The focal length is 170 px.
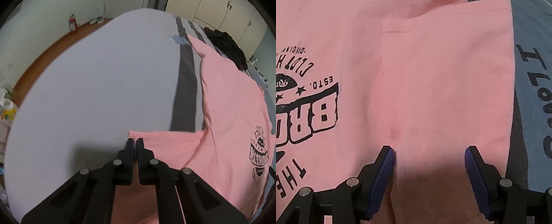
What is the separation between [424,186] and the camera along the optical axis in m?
0.109

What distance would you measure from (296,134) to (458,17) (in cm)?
19.8

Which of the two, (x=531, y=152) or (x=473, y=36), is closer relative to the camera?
(x=531, y=152)

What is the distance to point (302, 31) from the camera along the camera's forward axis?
196 mm

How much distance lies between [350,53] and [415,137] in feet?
0.351

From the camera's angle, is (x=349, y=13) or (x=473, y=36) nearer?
(x=473, y=36)

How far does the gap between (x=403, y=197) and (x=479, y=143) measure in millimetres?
67

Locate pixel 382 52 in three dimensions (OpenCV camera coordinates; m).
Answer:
(-0.032, -0.058, 0.159)

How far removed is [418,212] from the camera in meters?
0.103

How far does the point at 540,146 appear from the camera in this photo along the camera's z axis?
120mm

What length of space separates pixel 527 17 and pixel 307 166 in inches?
13.73

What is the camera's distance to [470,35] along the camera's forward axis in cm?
14.3

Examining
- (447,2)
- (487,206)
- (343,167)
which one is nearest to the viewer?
(487,206)

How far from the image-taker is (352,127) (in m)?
0.128

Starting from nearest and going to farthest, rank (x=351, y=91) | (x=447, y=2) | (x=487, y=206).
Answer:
(x=487, y=206) < (x=351, y=91) < (x=447, y=2)

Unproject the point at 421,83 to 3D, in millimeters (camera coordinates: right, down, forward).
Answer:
(6, -23, 137)

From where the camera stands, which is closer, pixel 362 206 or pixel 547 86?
pixel 362 206

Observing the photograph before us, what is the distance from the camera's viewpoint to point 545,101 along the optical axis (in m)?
0.136

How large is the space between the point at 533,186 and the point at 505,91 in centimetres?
8.7

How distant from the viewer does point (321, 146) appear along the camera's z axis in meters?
0.123

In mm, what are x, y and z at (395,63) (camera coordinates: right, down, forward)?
(-17, -44, 152)

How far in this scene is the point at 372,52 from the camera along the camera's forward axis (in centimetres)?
15.9

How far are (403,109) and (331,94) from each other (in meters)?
0.071
